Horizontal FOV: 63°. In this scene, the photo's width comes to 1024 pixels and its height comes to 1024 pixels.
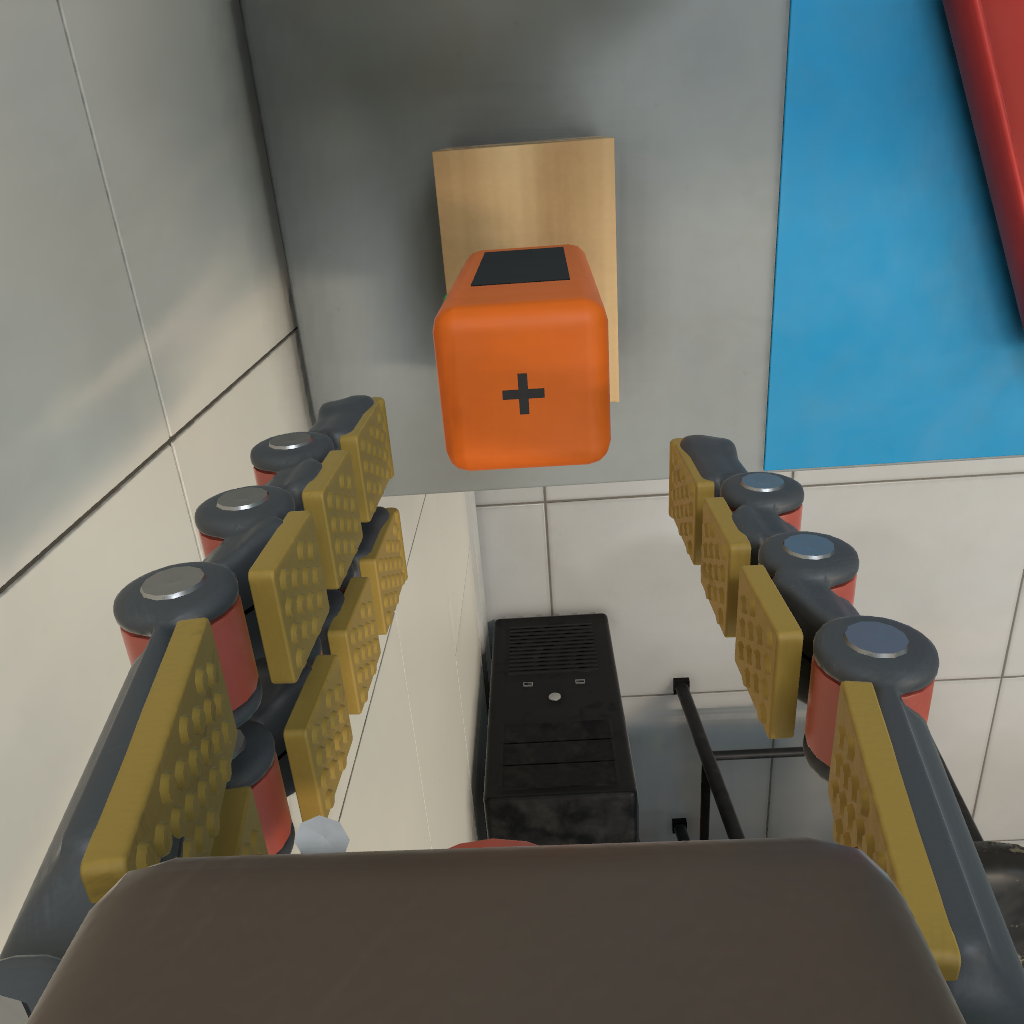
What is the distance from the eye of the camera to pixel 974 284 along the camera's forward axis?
1.332ft

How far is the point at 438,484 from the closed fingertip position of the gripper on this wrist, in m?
0.29

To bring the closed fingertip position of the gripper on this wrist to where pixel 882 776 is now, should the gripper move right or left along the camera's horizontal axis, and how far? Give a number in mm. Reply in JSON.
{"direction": "right", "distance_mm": 34}

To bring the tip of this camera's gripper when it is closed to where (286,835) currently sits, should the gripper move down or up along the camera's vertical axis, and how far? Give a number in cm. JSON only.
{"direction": "down", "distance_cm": 4.5}

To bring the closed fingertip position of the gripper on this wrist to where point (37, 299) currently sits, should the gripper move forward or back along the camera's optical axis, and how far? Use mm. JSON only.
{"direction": "forward", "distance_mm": 39}

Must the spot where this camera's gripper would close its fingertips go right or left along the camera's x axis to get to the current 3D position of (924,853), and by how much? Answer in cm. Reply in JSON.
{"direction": "right", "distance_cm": 3.4}

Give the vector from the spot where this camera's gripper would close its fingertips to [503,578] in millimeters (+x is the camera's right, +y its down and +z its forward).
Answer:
(-19, 113, 1272)

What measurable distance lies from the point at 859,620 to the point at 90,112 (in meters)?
0.25

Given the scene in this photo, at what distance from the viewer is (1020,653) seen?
149.1 cm

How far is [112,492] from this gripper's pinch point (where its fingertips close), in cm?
13.9

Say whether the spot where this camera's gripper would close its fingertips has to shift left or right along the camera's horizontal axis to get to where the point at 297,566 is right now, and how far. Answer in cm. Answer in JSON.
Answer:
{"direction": "left", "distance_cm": 3.4}

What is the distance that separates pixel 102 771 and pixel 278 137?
372 millimetres

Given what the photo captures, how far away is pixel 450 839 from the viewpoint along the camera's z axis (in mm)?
889

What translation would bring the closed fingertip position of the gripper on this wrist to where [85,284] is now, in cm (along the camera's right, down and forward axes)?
(-12.2, -6.5, 6.2)

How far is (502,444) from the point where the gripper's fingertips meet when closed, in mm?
42

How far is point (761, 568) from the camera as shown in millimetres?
127

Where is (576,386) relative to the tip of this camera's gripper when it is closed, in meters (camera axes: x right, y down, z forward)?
(0.011, -0.032, 0.030)

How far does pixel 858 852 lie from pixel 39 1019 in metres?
0.03

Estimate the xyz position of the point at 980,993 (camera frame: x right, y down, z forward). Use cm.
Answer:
(3.8, 3.9, 6.8)

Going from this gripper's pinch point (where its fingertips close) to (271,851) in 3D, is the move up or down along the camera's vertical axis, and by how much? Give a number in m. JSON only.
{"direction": "down", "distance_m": 0.046}
